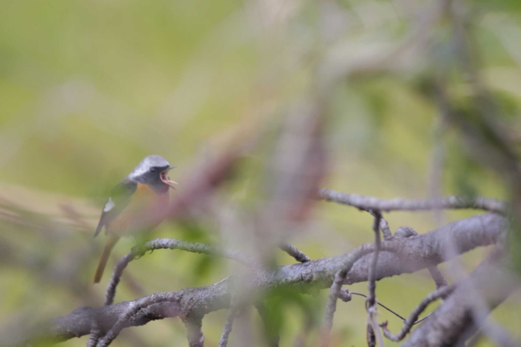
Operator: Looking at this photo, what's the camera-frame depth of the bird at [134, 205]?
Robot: ~30.0in
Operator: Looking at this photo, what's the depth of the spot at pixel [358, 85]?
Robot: ~21.3in
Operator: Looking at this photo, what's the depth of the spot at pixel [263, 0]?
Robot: ~29.1in
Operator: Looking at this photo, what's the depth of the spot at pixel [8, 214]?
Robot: ~22.1in
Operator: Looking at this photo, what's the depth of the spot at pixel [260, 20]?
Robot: ~29.0in
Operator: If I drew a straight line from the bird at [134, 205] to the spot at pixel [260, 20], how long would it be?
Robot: ~9.0in
